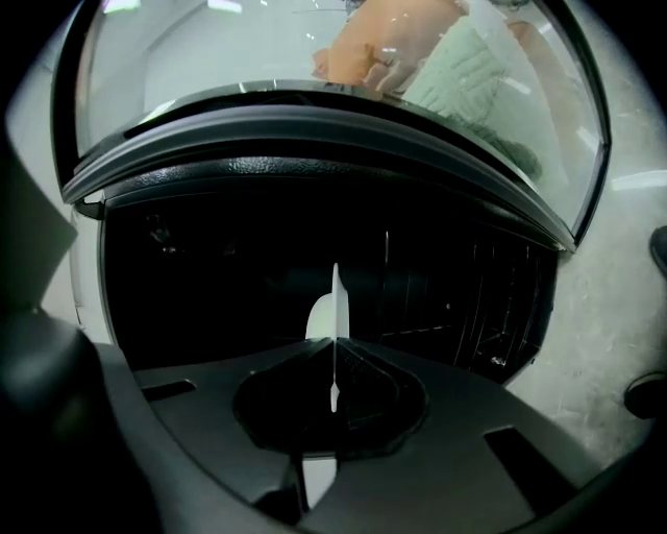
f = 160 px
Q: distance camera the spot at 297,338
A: It's 419 mm away.
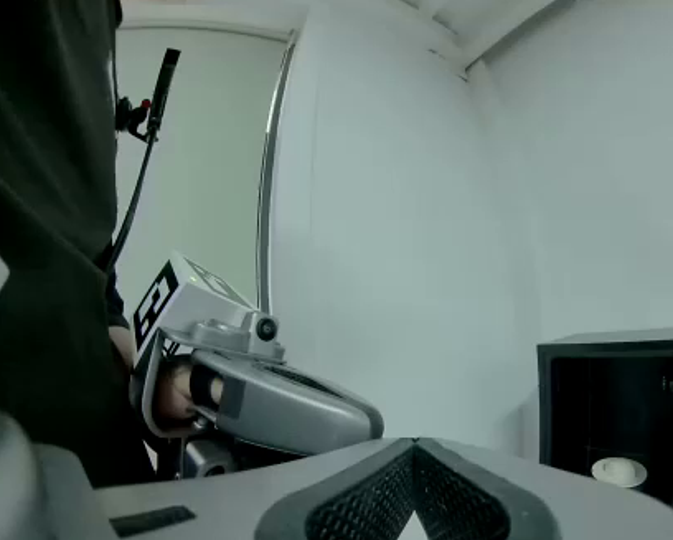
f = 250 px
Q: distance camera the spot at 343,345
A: It's 657 mm away.
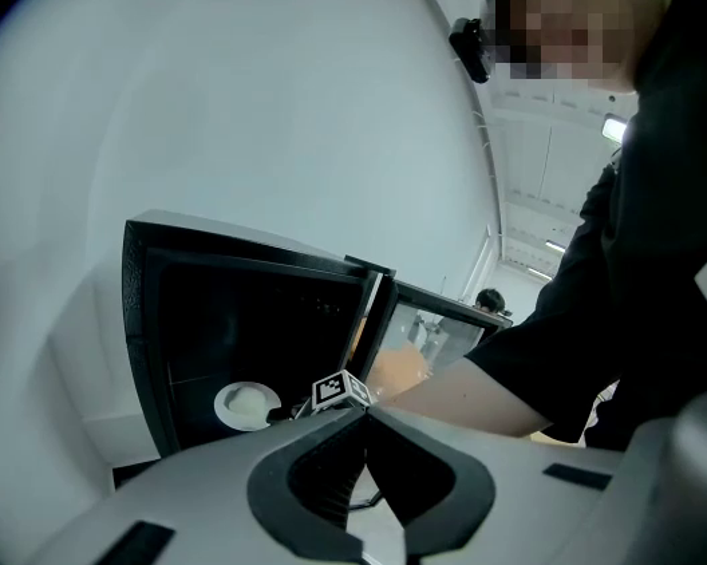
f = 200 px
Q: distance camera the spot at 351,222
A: It's 1033 mm away.
